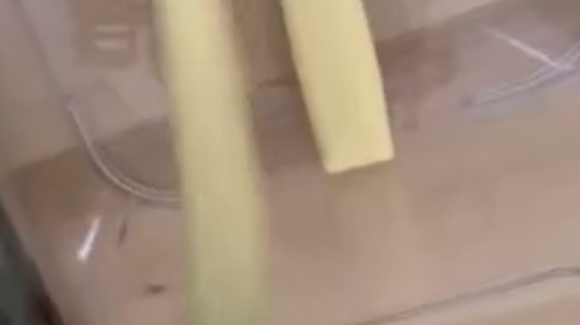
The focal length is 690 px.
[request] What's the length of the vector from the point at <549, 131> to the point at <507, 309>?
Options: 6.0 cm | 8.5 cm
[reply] 6.0 cm
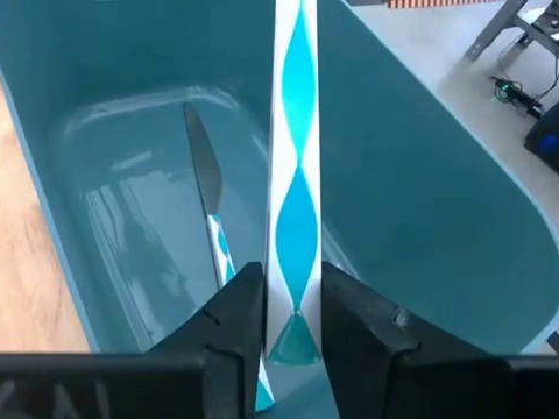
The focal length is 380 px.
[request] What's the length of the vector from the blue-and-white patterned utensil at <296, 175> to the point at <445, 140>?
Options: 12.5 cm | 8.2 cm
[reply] 12.5 cm
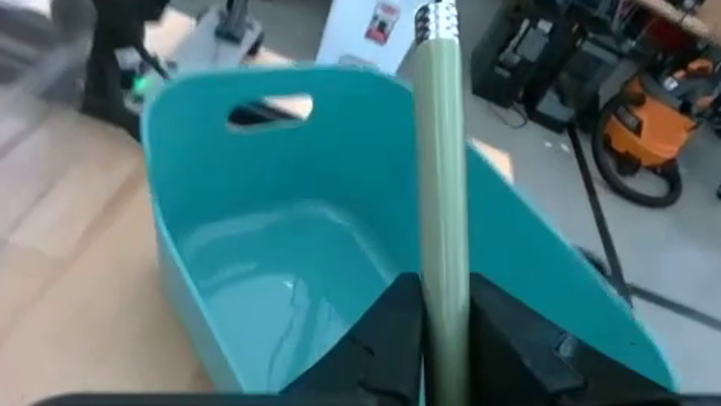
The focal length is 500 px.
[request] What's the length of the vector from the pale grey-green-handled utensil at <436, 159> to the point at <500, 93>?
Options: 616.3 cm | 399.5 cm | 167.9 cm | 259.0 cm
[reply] 259.0 cm
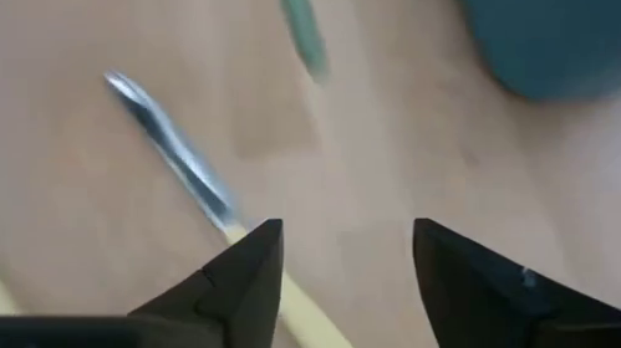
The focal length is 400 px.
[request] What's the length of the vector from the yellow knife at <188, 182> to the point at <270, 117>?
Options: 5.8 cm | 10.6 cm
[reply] 5.8 cm
